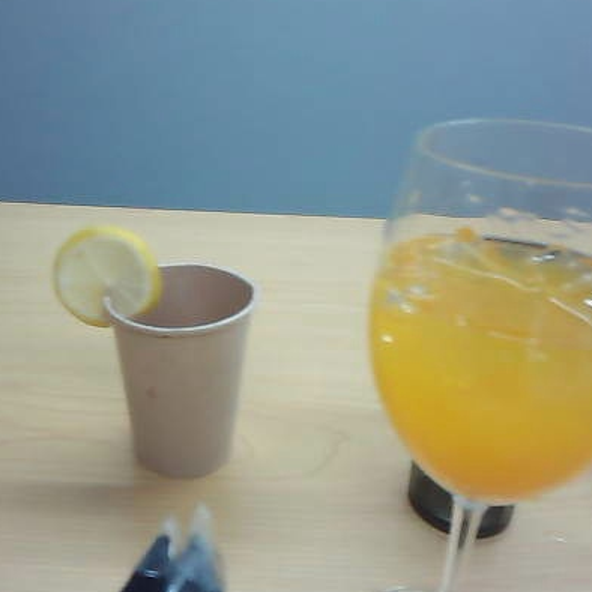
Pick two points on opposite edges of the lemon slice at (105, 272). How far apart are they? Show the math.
Actual span ≈ 5.4 cm
Opposite edges: (54, 292), (154, 255)
Span in pixels = √((154 − 54)² + (292 − 255)²) = 107 px
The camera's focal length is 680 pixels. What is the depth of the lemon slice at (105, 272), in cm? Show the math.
Depth = focal length × actual span ÷ span in pixels = 680 × 5.4 ÷ 107 = 34.3 cm
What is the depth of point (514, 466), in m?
0.174
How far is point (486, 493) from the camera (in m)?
0.187
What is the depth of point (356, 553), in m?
0.311
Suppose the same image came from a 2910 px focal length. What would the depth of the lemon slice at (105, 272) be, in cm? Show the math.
Depth = focal length × actual span ÷ span in pixels = 2910 × 5.4 ÷ 107 = 146.9 cm
